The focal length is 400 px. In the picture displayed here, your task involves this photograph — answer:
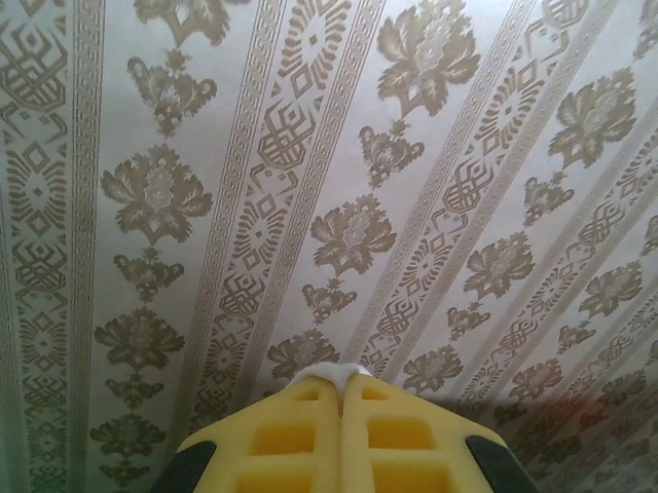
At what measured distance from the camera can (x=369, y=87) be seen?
0.249 m

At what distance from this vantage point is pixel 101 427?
1.242ft

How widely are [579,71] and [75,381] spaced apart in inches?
18.04

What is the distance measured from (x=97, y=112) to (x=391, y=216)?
20.3 cm

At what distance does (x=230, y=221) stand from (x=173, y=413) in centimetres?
22.2

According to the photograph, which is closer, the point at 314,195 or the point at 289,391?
the point at 289,391

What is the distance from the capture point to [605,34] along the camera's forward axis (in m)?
0.256

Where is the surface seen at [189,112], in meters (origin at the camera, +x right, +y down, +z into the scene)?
(-0.086, -0.081, 0.239)

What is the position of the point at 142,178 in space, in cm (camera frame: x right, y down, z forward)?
(-12.2, -4.4, 25.6)

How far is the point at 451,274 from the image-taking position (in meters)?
0.348

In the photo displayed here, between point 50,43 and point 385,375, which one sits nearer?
point 50,43

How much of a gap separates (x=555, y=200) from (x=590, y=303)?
147 millimetres

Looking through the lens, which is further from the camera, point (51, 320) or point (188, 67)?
point (51, 320)

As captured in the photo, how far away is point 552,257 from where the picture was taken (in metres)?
0.357

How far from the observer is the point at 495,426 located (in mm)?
501

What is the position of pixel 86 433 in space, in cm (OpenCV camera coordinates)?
(-23.5, 17.9, 37.9)

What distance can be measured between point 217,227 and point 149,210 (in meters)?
0.046

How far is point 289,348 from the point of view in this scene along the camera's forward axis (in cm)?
36.3

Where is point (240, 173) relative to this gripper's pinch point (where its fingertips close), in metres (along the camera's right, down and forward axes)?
(-0.063, -0.083, 0.171)

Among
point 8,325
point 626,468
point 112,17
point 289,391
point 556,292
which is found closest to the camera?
point 289,391

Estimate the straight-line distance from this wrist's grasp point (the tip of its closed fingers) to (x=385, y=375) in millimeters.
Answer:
333

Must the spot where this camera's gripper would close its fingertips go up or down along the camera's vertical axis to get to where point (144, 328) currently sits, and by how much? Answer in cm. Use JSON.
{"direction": "down", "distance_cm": 3.1}

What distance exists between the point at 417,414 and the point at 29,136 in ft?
0.877

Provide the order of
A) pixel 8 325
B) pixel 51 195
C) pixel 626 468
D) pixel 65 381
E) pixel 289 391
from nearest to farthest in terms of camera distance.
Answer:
pixel 289 391, pixel 51 195, pixel 8 325, pixel 65 381, pixel 626 468

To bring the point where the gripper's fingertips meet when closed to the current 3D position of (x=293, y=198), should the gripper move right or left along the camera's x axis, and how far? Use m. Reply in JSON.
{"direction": "left", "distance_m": 0.029}

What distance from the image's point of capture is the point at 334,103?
25.1 cm

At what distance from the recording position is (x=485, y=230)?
32.7 centimetres
